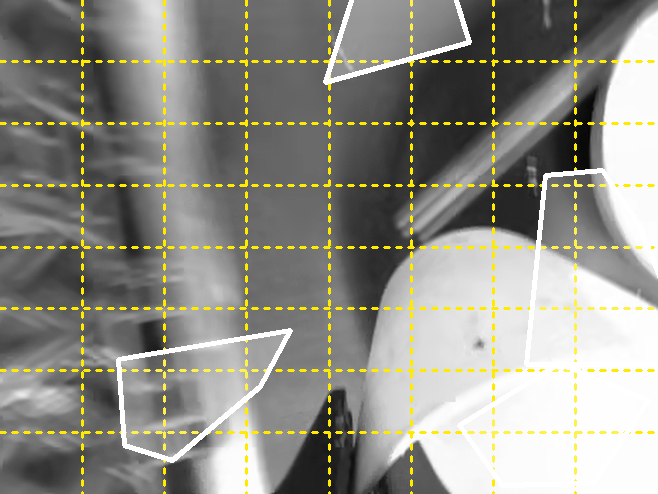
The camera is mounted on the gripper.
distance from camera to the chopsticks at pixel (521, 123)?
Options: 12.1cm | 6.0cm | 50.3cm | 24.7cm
24.7cm

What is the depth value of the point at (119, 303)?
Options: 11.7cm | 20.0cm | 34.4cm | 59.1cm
20.0cm

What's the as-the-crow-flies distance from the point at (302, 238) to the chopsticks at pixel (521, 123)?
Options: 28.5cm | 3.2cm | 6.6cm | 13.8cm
13.8cm

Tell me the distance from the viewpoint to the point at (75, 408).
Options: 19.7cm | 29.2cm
19.7cm

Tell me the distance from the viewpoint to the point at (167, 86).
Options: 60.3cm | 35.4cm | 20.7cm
20.7cm

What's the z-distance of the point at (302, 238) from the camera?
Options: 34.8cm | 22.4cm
22.4cm

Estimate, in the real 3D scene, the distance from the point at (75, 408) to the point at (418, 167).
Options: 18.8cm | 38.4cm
18.8cm

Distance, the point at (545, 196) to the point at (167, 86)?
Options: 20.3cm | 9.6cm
20.3cm

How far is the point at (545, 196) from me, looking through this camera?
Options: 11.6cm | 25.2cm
25.2cm

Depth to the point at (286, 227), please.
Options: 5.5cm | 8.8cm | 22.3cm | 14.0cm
22.3cm

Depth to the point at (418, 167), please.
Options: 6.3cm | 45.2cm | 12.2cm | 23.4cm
23.4cm

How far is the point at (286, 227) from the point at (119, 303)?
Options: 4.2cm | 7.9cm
7.9cm

